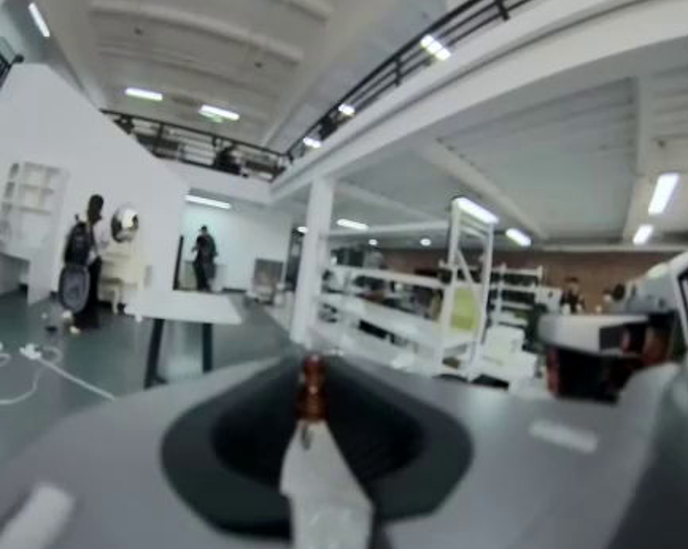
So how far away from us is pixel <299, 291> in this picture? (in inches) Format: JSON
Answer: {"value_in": 122.7}
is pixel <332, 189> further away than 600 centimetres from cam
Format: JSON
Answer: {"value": false}
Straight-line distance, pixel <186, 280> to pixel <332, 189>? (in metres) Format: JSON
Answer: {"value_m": 3.824}
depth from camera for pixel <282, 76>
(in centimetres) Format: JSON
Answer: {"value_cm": 497.4}
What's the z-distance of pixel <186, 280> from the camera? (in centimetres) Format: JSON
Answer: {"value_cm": 457.1}
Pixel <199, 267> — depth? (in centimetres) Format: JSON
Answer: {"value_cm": 455.5}
